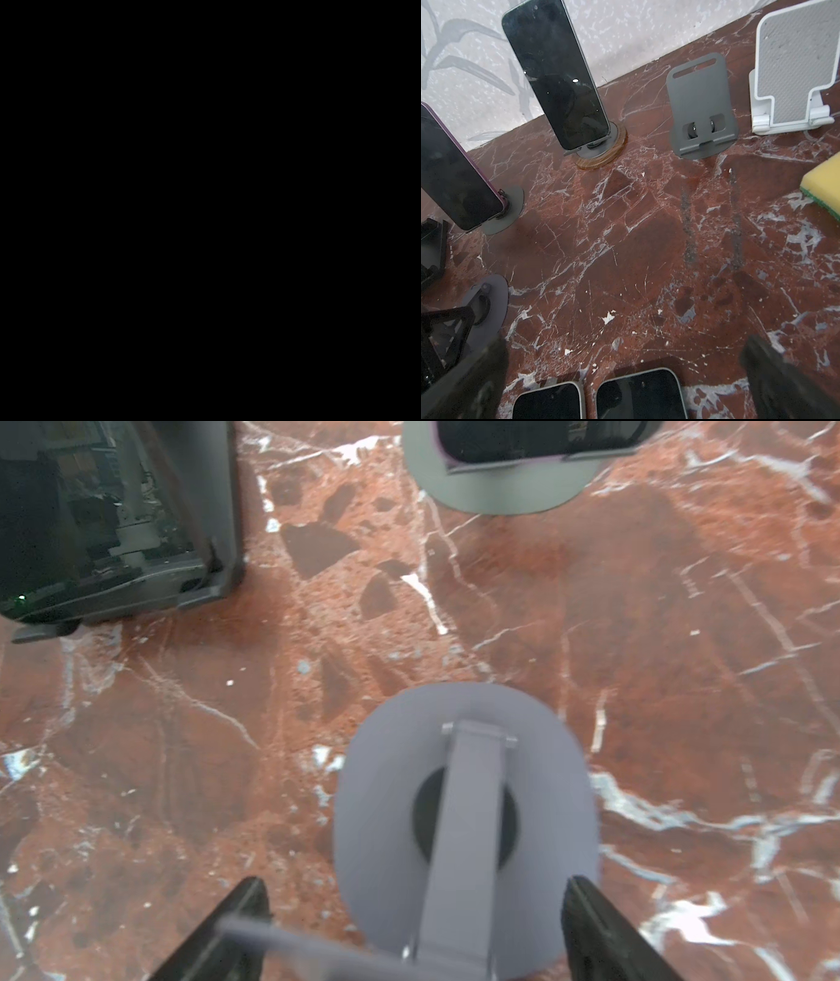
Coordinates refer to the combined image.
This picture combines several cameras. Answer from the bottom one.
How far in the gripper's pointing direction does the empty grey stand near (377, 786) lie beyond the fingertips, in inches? 1.7
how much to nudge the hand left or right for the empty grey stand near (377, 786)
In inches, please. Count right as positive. -0.4
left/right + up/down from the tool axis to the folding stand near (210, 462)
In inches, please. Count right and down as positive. (-3.2, -3.3)
